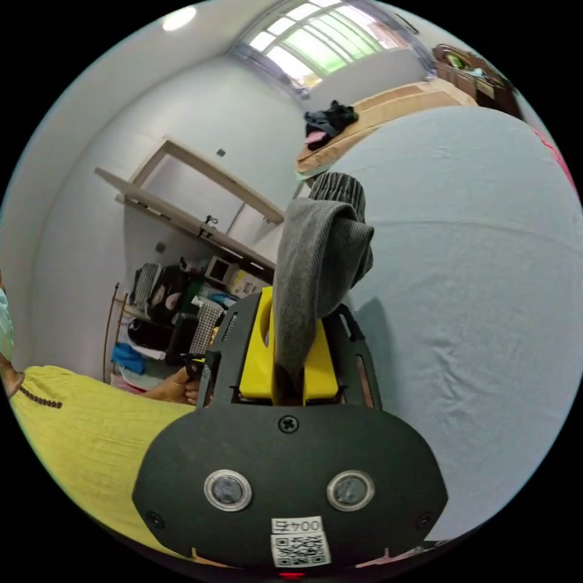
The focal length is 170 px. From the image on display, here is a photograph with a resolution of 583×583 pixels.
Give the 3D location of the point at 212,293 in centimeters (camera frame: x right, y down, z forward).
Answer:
(-68.7, -3.0, 137.6)

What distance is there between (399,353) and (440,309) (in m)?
0.082

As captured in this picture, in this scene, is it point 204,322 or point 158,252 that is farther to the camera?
point 158,252

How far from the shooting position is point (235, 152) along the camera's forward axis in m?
1.595

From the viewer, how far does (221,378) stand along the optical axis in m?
0.064

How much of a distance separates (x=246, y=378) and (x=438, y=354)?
0.750ft

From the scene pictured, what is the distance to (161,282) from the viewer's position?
1.172 metres

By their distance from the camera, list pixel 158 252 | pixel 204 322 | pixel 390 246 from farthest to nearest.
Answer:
1. pixel 158 252
2. pixel 204 322
3. pixel 390 246

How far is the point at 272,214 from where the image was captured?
220.3cm

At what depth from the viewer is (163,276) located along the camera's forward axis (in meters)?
1.180

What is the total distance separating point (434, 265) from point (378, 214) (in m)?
0.173

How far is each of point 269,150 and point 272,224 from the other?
110.6 centimetres

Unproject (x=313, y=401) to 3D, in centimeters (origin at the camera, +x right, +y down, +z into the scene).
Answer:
(0.9, 4.2, 6.0)

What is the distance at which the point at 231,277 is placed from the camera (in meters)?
1.569

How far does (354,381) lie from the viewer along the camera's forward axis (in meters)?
0.063

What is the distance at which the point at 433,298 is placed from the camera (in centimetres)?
18.4

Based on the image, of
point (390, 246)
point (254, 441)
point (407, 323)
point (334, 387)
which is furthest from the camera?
point (390, 246)

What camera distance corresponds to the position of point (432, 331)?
17.4 cm

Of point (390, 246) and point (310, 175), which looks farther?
point (310, 175)

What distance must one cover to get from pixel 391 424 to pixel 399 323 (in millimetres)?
207

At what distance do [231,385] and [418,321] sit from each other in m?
0.237

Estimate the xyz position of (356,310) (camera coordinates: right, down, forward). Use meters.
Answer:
(0.106, 0.022, 0.270)

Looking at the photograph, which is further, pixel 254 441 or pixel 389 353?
pixel 389 353
